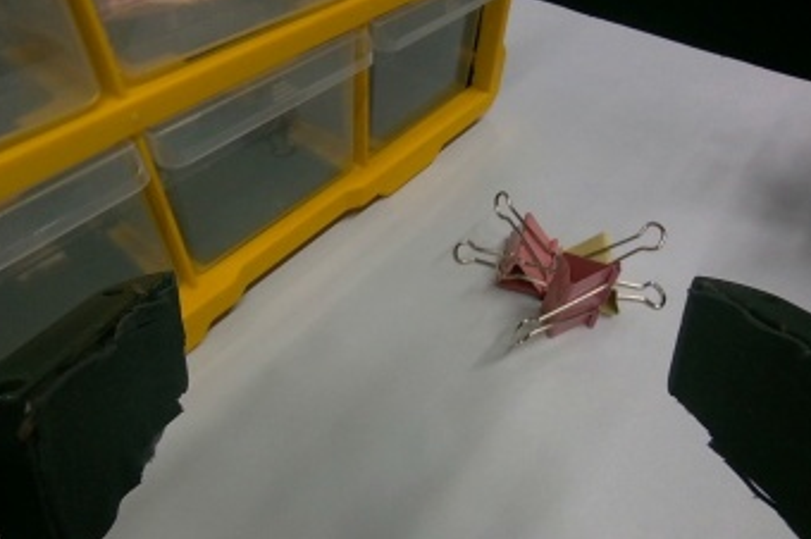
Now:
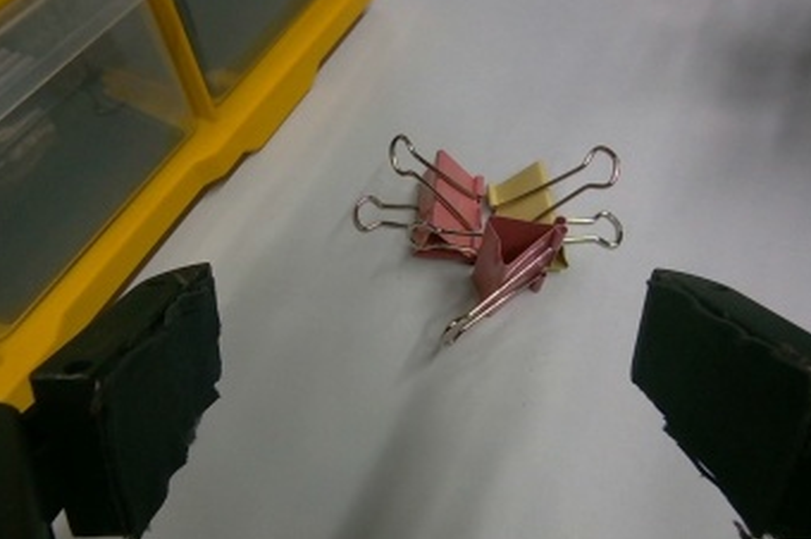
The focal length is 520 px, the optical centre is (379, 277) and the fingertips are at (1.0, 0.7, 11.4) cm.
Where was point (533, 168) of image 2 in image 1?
[598, 236]
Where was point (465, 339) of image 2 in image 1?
[530, 348]
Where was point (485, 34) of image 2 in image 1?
[571, 147]
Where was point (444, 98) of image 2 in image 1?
[534, 184]
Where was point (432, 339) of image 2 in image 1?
[505, 343]
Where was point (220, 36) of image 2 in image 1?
[383, 112]
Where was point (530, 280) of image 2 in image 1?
[588, 312]
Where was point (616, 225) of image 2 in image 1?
[661, 292]
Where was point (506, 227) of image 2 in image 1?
[574, 262]
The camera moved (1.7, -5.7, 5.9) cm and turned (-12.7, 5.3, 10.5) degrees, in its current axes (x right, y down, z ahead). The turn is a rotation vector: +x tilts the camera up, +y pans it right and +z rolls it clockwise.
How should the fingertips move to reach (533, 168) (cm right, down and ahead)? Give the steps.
In image 1: (598, 236)
Lens distortion: small
Corrected for the turn = (598, 236) rotated by (12.7, -5.3, -10.5) degrees = (531, 84)
Shift in y = 84 - 168 = -84 px
Pixels from centre = 84 - 277 = -193 px
Depth = (focal length × move down - pixels from centre × move ahead) / shift = (520 × (-5.7) - (-193) × 5.9) / (-84) = (-2964 - (-1138.7)) / (-84) = -1825.3 / (-84) = 21.7 cm
Right of the camera = (x - centre x) × depth / focal length = (533 - 379) × 21.7 / 520 = 6.4 cm
Down from the camera = (y - centre y) × depth / focal length = (168 - 277) × 21.7 / 520 = -4.5 cm
Offset = (right, down, depth) - fingertips = (6.4, -4.5, 21.7) - (1.0, 0.7, 11.4) = (5.4, -5.2, 10.3) cm
Between the fingers? no
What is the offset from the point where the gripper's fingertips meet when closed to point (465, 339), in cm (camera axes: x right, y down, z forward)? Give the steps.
In image 1: (530, 348)
Lens distortion: small
Corrected for the turn = (530, 348) rotated by (12.7, -5.3, -10.5) degrees = (479, 209)
Shift in y = 209 - 339 = -130 px
Pixels from centre = 209 - 277 = -68 px
Depth = (focal length × move down - pixels from centre × move ahead) / shift = (520 × (-5.7) - (-68) × 5.9) / (-130) = (-2964 - (-401.2)) / (-130) = -2562.8 / (-130) = 19.7 cm
Right of the camera = (x - centre x) × depth / focal length = (465 - 379) × 19.7 / 520 = 3.3 cm
Down from the camera = (y - centre y) × depth / focal length = (339 - 277) × 19.7 / 520 = 2.3 cm
Offset = (right, down, depth) - fingertips = (3.3, 2.3, 19.7) - (1.0, 0.7, 11.4) = (2.3, 1.6, 8.3) cm
Between the fingers? no
